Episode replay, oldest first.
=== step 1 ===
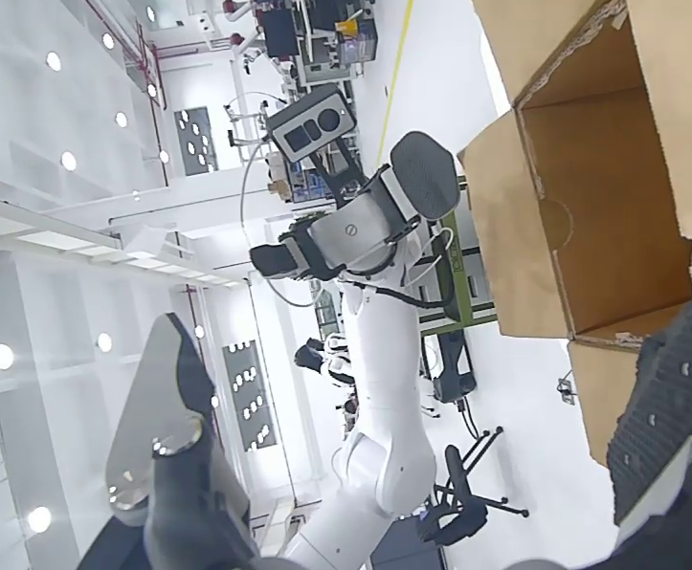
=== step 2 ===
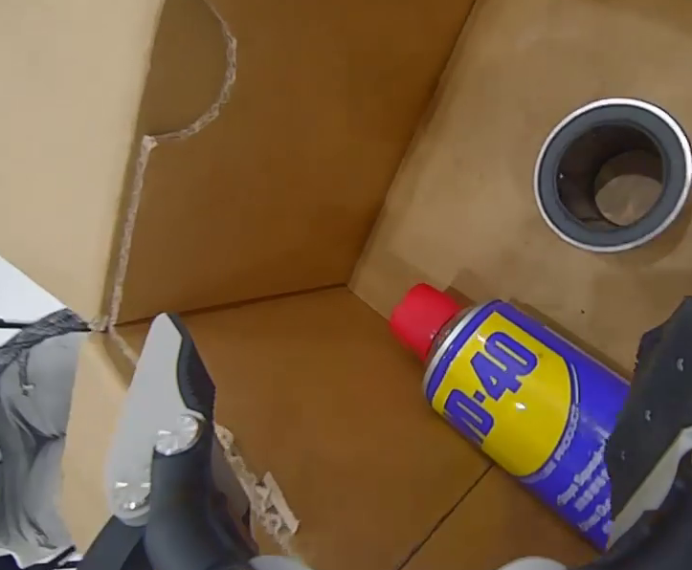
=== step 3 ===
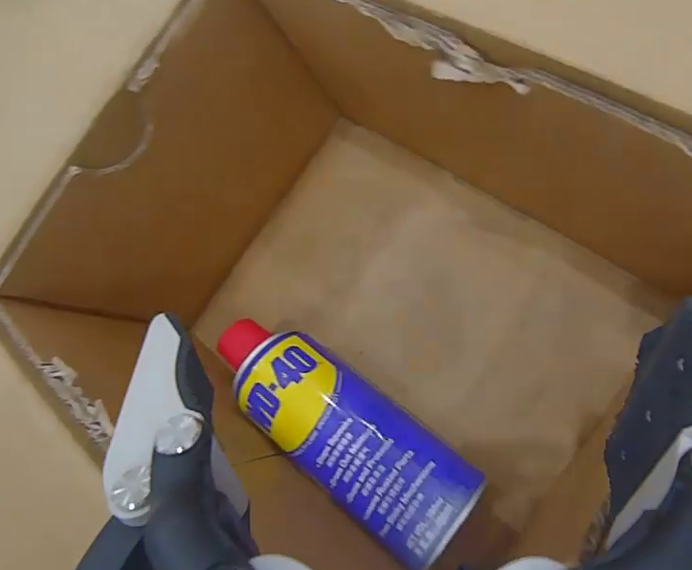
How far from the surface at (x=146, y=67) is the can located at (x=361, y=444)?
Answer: 9 inches
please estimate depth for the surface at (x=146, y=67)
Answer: 10 inches
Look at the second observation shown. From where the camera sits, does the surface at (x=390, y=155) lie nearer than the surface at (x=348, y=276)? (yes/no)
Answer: yes
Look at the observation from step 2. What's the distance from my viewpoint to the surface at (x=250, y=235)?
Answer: 9 inches
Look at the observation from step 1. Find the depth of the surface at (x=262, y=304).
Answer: 282 inches
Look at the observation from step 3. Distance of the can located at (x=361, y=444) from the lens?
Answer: 10 inches
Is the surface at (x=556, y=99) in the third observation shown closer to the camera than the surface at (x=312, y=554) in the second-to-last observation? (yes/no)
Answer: no
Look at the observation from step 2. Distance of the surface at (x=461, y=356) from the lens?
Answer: 8 inches
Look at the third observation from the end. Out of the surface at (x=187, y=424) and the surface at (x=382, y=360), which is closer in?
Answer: the surface at (x=187, y=424)
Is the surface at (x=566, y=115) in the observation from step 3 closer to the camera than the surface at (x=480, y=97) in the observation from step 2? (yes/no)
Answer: yes
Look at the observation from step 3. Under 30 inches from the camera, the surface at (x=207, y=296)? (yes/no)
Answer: yes
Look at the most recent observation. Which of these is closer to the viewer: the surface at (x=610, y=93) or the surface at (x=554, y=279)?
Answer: the surface at (x=610, y=93)
